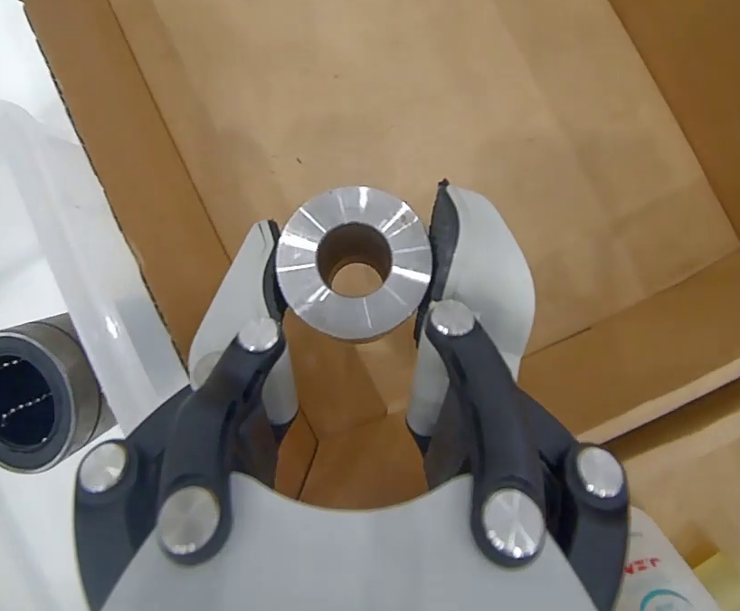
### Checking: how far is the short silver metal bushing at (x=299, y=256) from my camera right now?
10.8 cm.

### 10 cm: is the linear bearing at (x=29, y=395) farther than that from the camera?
Yes.

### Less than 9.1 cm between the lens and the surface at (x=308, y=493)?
No.

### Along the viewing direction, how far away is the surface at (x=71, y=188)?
12.0 cm.

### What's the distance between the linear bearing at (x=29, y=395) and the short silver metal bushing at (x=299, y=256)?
13.9 cm.

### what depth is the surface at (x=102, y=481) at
7.1 cm.

